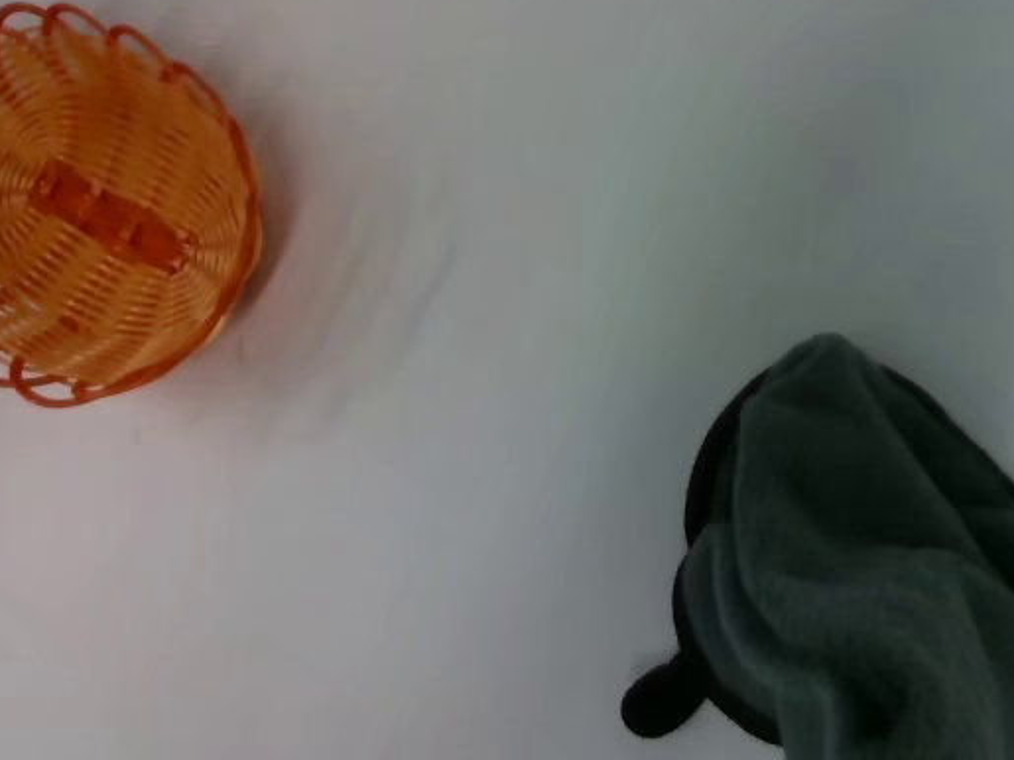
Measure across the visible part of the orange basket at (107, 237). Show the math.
Physical span ≈ 12.8 cm
Opposite edges: (107, 28), (107, 394)
Span in pixels = 394 − 28 = 366 px
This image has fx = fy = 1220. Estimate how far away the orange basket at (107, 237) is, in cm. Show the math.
Distance = focal length × physical span / span in pixels = 1220 × 12.8 / 366 = 42.7 cm
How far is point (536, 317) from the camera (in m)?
0.399
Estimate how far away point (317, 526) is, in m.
0.410
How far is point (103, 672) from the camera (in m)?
0.421
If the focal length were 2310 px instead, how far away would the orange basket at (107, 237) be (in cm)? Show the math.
Distance = focal length × physical span / span in pixels = 2310 × 12.8 / 366 = 80.8 cm
